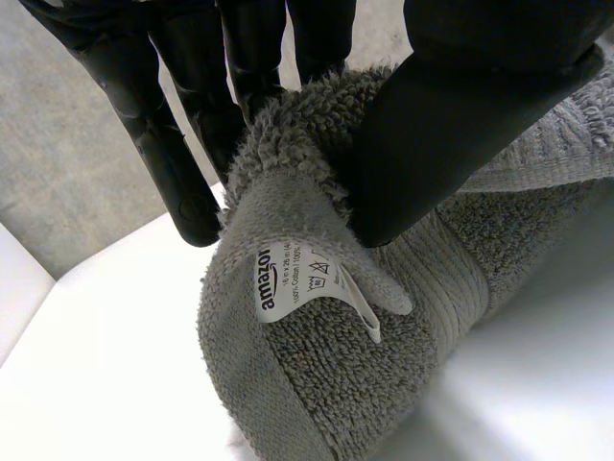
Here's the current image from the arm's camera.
For this image, is the surface at x=151, y=268 less than 1 m away from the camera? Reply YES or NO. -> YES
For this image, is the surface at x=368, y=65 less than 0.4 m away from the camera? Reply YES or NO. -> NO
For this image, is the surface at x=516, y=440 less than 0.06 m away from the camera? Reply YES or NO. -> NO
For this image, is the surface at x=218, y=427 less than 0.4 m away from the camera? Reply YES or NO. -> YES
For this image, is the surface at x=21, y=83 less than 0.26 m away from the camera? Reply YES or NO. -> NO
For this image, is the surface at x=125, y=223 less than 2 m away from the camera? Reply YES or NO. -> YES
How far does the surface at x=21, y=83 sit from the surface at x=125, y=223? -> 0.258 m
